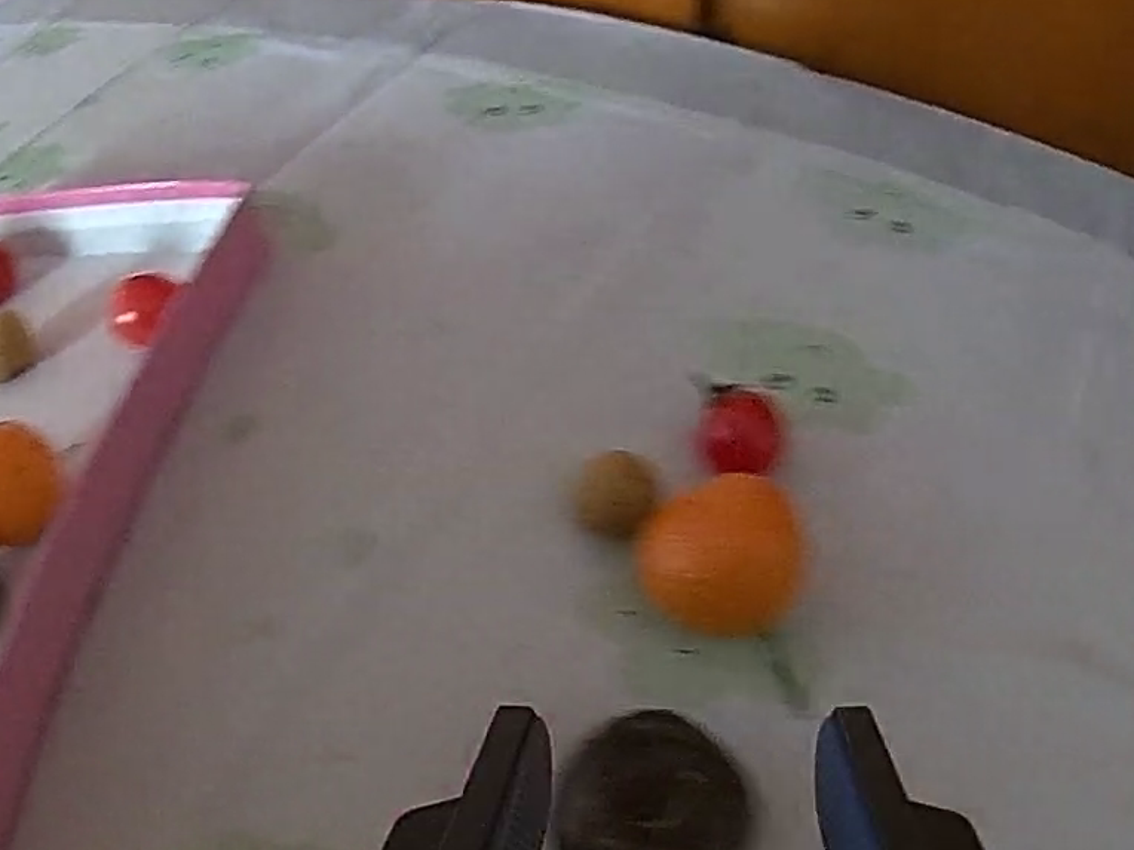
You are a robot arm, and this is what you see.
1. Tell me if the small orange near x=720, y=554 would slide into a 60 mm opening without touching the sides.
yes
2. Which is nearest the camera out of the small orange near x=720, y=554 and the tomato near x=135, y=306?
The nearer one is the small orange.
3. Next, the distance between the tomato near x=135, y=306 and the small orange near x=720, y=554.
The distance is about 212 mm.
